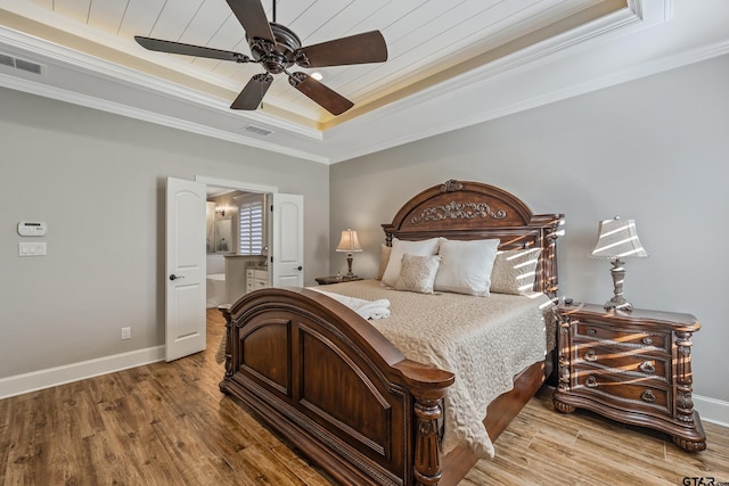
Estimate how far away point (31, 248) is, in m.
2.860
